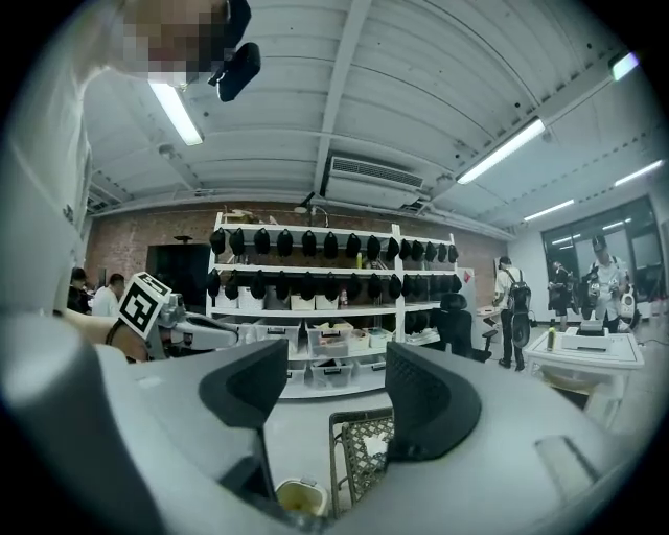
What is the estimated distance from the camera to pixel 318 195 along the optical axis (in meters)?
2.216

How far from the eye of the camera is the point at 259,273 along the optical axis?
1.371 m

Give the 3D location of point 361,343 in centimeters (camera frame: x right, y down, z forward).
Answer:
(23.7, 80.2, 150.8)

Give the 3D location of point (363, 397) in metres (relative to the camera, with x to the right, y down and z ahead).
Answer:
(0.284, 1.496, 1.458)

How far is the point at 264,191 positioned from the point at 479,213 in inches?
174.06

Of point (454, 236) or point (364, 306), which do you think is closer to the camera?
point (364, 306)

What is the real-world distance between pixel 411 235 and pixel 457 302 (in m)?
1.559

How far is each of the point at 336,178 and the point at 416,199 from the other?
1.253 m

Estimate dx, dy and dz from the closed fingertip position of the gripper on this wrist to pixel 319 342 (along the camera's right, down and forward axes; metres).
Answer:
(-0.160, 0.640, 1.219)

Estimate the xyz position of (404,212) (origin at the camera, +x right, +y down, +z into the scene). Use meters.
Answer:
(1.129, -0.898, 2.509)

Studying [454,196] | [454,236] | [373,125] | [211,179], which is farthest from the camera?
[454,236]

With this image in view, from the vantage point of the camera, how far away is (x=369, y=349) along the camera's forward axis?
1527mm

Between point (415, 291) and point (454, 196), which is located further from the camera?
point (454, 196)

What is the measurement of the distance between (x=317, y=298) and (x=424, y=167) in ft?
7.440

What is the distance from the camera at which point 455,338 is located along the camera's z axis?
130.9 cm

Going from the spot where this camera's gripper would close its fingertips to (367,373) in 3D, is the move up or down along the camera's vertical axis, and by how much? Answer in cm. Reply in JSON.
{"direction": "down", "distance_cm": 106.9}

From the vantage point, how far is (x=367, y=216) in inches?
97.53

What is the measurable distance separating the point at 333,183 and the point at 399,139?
956 millimetres

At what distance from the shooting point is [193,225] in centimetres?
187.5

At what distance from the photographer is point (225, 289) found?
1.263 m

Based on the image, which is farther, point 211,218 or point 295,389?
point 211,218

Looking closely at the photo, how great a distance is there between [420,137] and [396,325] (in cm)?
215.5

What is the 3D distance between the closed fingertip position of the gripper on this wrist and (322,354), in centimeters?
143.3

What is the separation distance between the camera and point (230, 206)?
205.4 cm

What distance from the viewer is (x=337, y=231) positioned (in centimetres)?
160.9

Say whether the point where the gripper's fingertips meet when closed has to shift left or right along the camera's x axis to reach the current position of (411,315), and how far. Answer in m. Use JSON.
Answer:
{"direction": "right", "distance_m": 0.835}

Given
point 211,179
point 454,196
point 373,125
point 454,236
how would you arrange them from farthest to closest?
1. point 454,236
2. point 454,196
3. point 211,179
4. point 373,125
